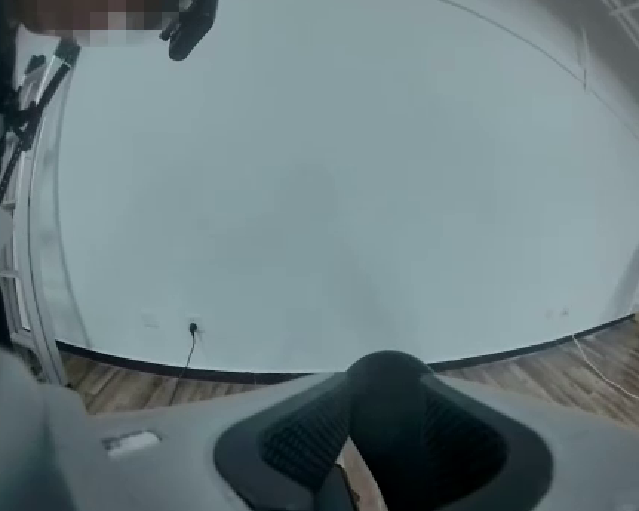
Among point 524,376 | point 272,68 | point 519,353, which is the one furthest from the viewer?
point 519,353

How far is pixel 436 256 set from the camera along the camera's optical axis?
975 mm

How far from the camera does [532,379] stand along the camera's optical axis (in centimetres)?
91.5

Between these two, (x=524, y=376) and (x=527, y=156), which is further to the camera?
(x=524, y=376)

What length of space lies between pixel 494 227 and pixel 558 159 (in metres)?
0.664

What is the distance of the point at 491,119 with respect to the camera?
0.777 meters

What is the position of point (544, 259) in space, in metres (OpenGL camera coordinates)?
(1.396, -0.019, -0.949)

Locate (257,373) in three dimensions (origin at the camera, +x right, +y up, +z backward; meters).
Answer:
(-0.362, -0.631, -1.160)

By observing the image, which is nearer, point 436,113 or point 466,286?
point 436,113

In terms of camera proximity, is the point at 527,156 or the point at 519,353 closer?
the point at 527,156

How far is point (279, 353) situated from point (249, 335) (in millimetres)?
176

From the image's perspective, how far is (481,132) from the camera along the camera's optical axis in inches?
31.58

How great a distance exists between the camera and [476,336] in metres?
1.101

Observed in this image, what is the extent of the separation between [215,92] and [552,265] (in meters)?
2.099

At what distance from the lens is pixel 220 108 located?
0.846 meters

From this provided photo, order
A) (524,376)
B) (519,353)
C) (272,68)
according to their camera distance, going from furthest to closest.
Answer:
(519,353)
(524,376)
(272,68)

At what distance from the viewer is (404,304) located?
3.437 feet

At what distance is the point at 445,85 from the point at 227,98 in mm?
939

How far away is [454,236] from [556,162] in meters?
0.868

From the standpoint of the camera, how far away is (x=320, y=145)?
0.874 meters

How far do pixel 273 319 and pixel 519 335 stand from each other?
1622 millimetres

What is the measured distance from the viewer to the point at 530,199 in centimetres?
86.2

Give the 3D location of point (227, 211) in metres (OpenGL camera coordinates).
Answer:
(-0.392, 0.185, -0.956)
